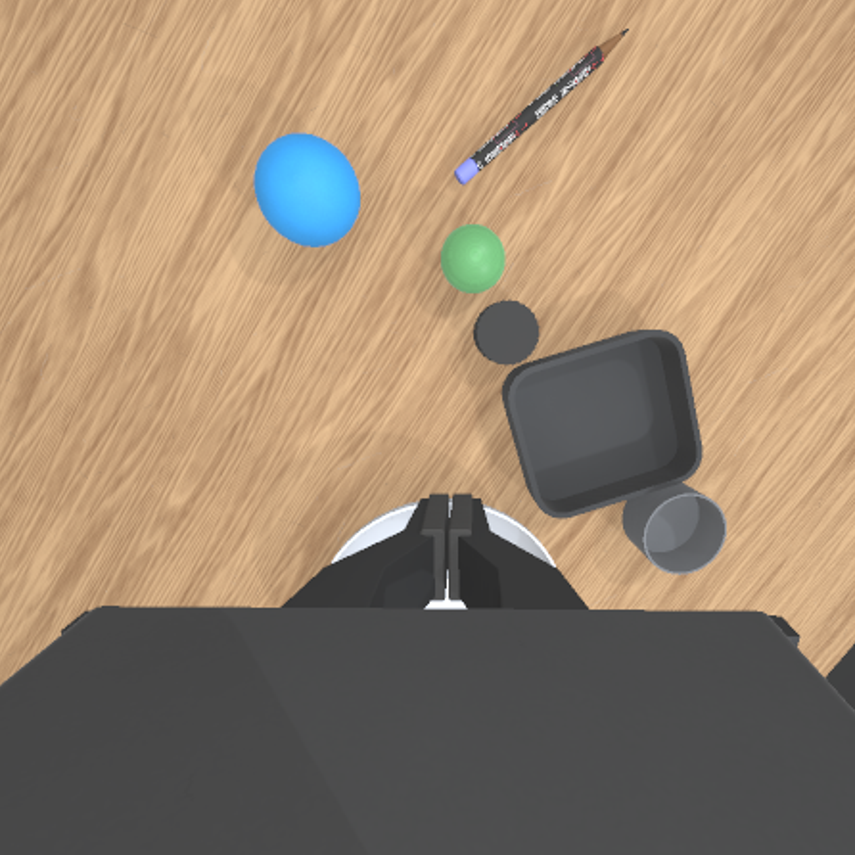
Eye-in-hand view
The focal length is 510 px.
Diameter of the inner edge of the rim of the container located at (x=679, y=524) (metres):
0.056
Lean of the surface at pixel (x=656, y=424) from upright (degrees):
90
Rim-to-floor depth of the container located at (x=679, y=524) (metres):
0.034
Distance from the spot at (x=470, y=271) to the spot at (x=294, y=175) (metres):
0.103
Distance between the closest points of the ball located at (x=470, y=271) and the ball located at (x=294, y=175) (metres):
0.051
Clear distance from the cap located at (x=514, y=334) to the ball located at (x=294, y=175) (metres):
0.090
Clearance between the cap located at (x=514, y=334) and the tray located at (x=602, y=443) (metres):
0.005
